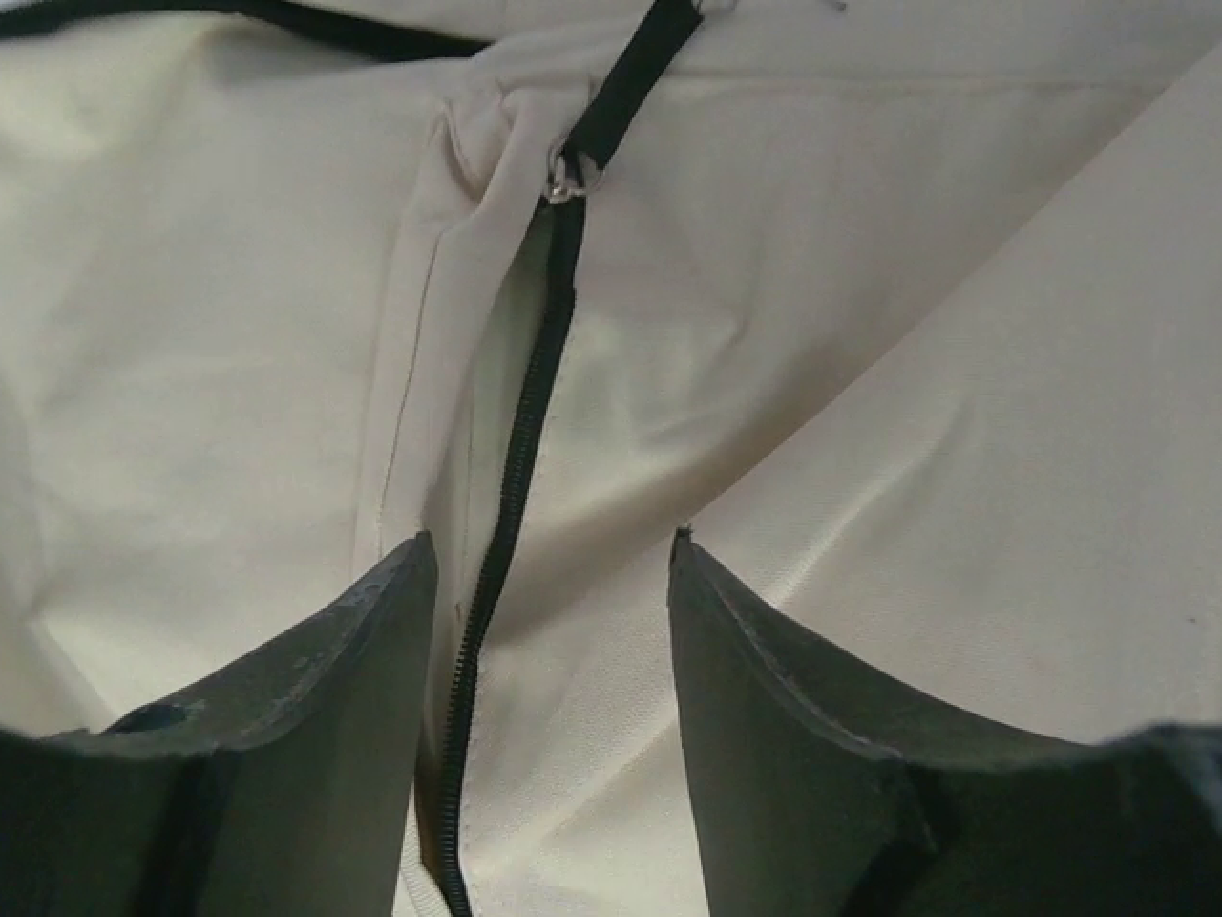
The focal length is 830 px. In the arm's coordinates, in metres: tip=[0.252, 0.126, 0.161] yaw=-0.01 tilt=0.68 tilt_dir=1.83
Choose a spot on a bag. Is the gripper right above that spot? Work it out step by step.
Bag: pixel (948, 352)
Where the gripper would land: (585, 497)
Gap right in the image ≈ 0.075 m
Gap up in the image ≈ 0.033 m
Image right, in the arm's axes = (cos(yaw), sin(yaw)) = (cos(-0.01), sin(-0.01)) = (1.000, -0.010)
Image up, in the arm's axes = (-sin(yaw), cos(yaw)) = (0.010, 1.000)
Move = gap right × image right + gap up × image up = 0.075 × (1.000, -0.010) + 0.033 × (0.010, 1.000) = (0.075, 0.032) m
Target = tip + move = (0.252, 0.126) + (0.075, 0.032) = (0.327, 0.158) m
Length of the move = √(0.075² + 0.032²) = 0.082 m
Lined up (within 0.02 m)? 0.082 ≥ 0.02, so no
